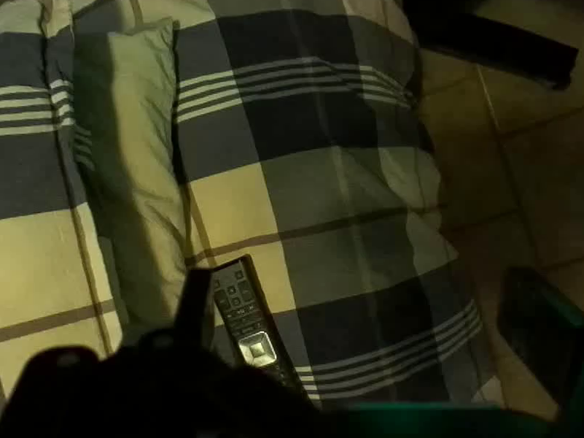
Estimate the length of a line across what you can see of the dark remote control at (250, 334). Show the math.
Physical span ≈ 4.9 cm
Edge pixels: (231, 342), (274, 325)
Span in the image = sqrt((274 - 231)^2 + (342 - 325)^2) = 46 px
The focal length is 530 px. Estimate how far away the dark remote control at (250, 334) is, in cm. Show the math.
Distance = focal length * physical span / span in the image = 530 * 4.9 / 46 = 56.5 cm
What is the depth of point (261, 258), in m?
0.545
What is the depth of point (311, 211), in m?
0.534
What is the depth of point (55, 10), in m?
0.441
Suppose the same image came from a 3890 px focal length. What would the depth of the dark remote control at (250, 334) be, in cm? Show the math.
Distance = focal length * physical span / span in the image = 3890 * 4.9 / 46 = 414.4 cm
